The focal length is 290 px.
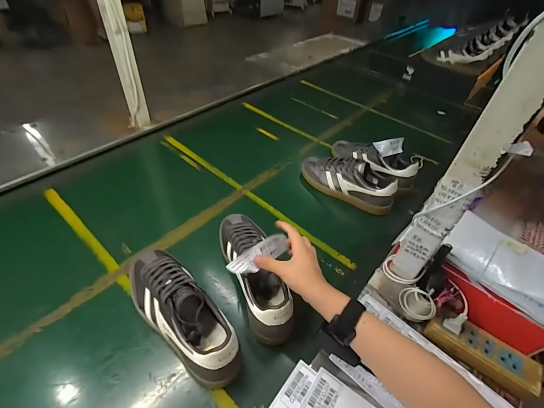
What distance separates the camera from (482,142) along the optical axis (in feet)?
1.018

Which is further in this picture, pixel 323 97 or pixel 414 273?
pixel 323 97

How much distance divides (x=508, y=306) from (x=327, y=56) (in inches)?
55.49

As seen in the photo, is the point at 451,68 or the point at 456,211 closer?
the point at 456,211

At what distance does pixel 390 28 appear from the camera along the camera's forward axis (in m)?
2.033

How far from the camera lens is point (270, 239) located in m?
0.496

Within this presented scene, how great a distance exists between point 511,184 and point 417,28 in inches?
61.19

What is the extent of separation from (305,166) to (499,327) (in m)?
0.535

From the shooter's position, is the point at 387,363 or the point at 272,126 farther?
the point at 272,126

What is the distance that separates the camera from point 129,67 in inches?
30.99

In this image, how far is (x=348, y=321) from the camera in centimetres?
38.5

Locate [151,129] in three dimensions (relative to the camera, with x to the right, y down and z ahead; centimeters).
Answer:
(-38.3, -23.9, 91.8)

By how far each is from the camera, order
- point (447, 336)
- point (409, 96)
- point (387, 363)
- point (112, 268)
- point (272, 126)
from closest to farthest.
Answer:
point (387, 363) → point (447, 336) → point (112, 268) → point (272, 126) → point (409, 96)

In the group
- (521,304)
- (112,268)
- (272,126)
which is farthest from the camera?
(272,126)

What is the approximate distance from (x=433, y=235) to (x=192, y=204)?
0.969 m

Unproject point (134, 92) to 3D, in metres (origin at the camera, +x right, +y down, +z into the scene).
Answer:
(-0.396, -0.322, 0.828)

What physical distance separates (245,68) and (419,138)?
30.18 inches

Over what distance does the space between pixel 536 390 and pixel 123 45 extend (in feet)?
3.542

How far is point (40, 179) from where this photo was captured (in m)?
0.724

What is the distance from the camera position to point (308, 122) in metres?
1.167

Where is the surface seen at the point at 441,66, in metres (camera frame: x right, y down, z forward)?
(0.727, -0.590, 1.233)

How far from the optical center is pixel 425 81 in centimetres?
130.8

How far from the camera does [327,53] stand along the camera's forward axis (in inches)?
59.63
